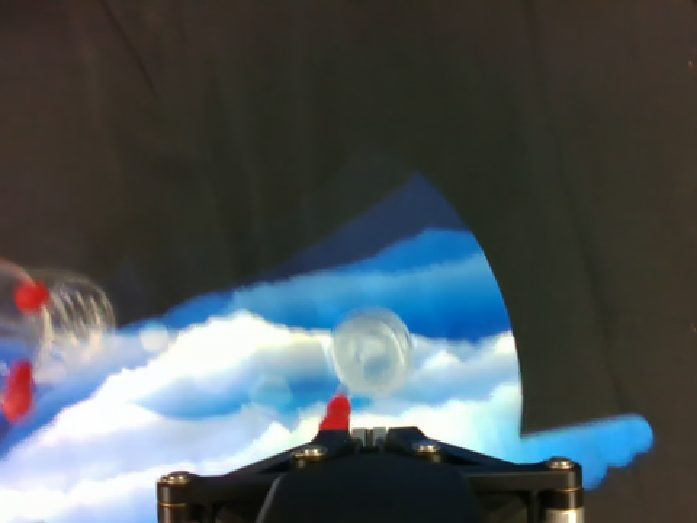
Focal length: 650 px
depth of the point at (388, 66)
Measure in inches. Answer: 16.4
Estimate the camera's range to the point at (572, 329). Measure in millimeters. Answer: 396
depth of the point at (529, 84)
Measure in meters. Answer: 0.406
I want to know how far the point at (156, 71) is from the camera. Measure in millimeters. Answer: 432
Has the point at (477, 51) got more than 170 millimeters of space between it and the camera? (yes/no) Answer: Yes.
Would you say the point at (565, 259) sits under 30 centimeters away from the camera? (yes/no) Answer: No.
